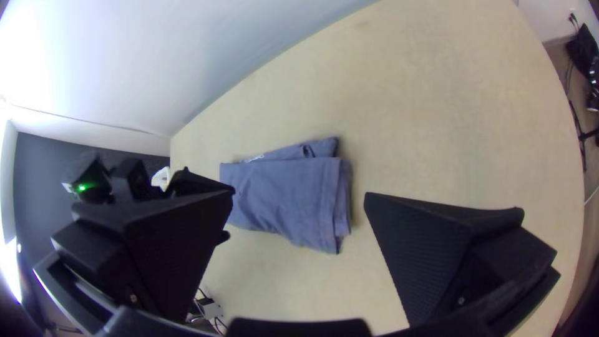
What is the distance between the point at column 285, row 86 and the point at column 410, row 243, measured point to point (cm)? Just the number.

42.1

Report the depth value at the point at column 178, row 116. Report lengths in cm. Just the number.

93.5

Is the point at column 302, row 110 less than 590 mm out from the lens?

yes

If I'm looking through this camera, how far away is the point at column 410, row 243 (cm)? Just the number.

6.5

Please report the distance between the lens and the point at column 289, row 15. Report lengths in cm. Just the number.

48.9

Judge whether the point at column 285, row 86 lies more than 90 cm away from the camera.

no

